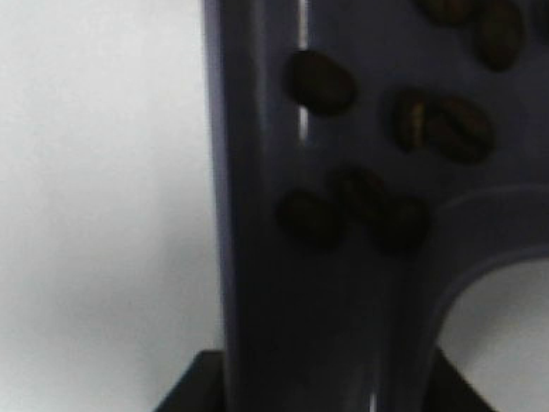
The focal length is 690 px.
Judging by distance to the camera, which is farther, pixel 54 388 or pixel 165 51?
pixel 54 388

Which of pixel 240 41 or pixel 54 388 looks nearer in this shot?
pixel 240 41

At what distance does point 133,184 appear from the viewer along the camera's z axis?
12.4 cm

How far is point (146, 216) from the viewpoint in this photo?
0.127 metres

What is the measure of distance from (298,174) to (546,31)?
0.157 ft

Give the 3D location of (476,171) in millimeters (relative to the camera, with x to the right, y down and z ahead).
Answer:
(36, -6, 123)

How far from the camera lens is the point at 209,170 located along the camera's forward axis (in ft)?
0.403

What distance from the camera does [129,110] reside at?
0.120 metres

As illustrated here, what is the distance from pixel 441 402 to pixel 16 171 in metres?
0.081

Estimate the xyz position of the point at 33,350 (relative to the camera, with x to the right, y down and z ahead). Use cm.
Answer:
(-4.6, 2.8, 13.8)

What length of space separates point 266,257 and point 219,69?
0.112ft

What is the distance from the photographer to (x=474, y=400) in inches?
3.80

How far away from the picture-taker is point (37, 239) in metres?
0.129

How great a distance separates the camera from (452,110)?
117 millimetres

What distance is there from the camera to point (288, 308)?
129 mm

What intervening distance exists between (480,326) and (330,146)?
0.045 meters

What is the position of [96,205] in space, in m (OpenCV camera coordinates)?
(-0.032, 0.000, 0.126)

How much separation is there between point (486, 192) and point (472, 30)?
29mm

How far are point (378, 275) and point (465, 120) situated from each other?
32mm

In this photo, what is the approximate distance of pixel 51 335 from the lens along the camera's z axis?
13.6 centimetres
